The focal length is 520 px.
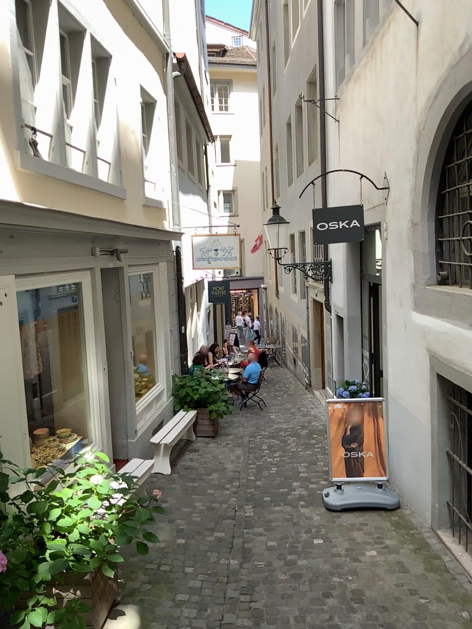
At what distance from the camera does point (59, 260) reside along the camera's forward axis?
4.73 metres

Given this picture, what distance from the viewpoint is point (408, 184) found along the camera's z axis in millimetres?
4742

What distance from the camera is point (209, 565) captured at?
4.41 m

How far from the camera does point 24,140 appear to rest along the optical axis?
4207 mm

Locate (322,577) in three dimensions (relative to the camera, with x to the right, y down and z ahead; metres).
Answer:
(0.68, 2.11, 4.17)

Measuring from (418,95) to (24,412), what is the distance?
406cm

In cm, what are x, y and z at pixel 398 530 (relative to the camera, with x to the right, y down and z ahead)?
(150, 204, 489)

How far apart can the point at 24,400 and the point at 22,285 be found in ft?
3.02

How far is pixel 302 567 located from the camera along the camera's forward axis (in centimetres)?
433

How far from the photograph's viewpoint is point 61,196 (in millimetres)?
4723

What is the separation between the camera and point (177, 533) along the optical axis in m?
4.97

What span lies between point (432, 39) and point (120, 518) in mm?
4304

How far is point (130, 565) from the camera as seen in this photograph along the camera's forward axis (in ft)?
14.2

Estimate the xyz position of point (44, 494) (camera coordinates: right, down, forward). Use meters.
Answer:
(-1.26, 1.18, 3.42)

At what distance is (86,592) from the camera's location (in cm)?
345
